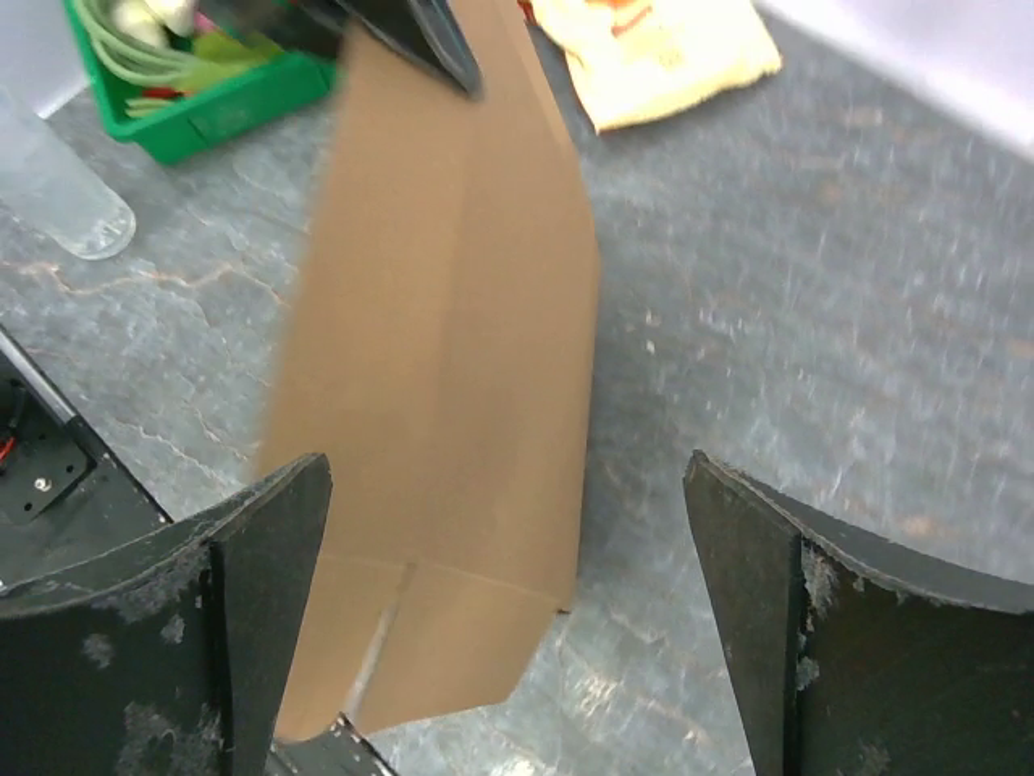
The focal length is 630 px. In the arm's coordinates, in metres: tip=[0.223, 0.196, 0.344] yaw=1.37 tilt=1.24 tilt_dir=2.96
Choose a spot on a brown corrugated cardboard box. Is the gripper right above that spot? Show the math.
Brown corrugated cardboard box: pixel (437, 351)
Going straight down, the gripper lands at: (536, 574)
Offset right in the image ~ -0.028 m
Offset up in the image ~ 0.057 m
Image right, in the arm's axes = (cos(yaw), sin(yaw)) = (cos(1.37), sin(1.37)) = (0.199, 0.980)
Image up, in the arm's axes = (-sin(yaw), cos(yaw)) = (-0.980, 0.199)
Move = offset right * image right + offset up * image up = -0.028 * (0.199, 0.980) + 0.057 * (-0.980, 0.199) = (-0.061, -0.016) m
New position = tip + move = (0.223, 0.196) + (-0.061, -0.016) = (0.162, 0.180) m
Length of the move = sqrt((-0.061)**2 + (-0.016)**2) = 0.063 m
Lined up (within 0.02 m)? 0.063 >= 0.02, so no
